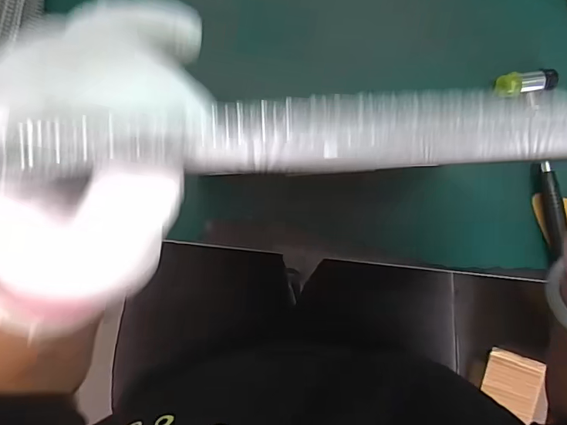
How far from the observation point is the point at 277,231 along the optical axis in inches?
17.77

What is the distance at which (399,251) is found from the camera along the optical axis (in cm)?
45.0

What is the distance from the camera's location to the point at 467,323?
110.6 centimetres

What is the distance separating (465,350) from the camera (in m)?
1.120

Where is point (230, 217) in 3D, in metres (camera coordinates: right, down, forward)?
(-0.053, 0.005, 0.448)

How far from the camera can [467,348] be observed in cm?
111.2

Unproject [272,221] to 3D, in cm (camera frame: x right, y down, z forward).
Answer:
(-1.0, 0.9, 45.5)

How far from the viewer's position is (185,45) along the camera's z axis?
15.3 centimetres

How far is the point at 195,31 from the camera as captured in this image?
6.07 inches

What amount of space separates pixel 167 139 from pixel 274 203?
0.321 metres

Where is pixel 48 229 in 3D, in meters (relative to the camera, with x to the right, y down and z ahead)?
(-0.076, 0.005, 0.148)

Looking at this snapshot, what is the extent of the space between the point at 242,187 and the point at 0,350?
249 millimetres

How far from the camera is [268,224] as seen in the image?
453 mm

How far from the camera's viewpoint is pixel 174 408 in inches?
10.73
